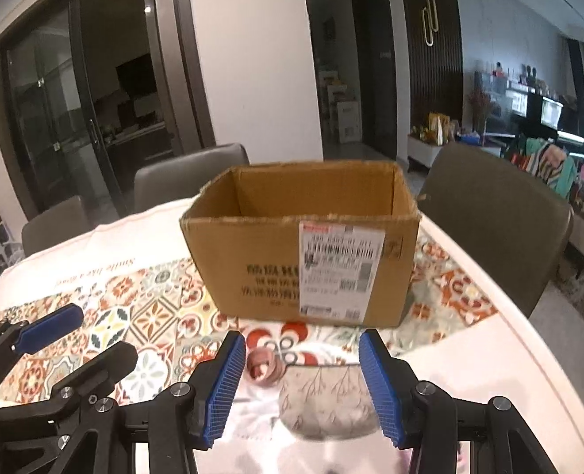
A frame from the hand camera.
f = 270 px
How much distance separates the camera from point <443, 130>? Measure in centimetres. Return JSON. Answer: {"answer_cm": 200}
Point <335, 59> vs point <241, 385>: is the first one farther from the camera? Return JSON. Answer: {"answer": true}
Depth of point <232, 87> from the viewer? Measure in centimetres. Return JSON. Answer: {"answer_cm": 126}
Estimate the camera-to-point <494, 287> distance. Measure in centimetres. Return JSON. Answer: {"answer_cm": 30}
